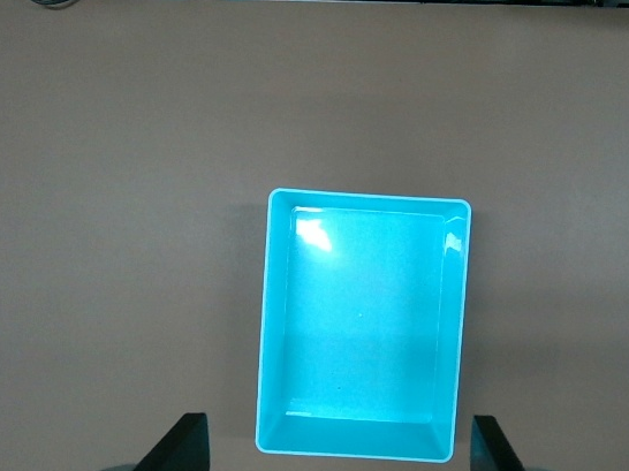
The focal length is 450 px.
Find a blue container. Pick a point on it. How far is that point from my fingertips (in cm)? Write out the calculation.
Where the fingertips would meet: at (339, 440), depth ≈ 16.4 cm
Blue container: at (365, 272), depth ≈ 63.7 cm
Ahead = object depth − fingertip depth = 63.7 − 16.4 = 47.3 cm
Right of the fingertips ≈ 0.8 cm
Down from the fingertips ≈ -6.2 cm
Total distance = √(ahead² + right² + down²) = √(47.3² + 0.8² + (-6.2)²) = 47.7 cm
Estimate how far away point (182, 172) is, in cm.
62.6
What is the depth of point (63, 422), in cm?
63.7
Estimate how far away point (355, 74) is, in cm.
62.6
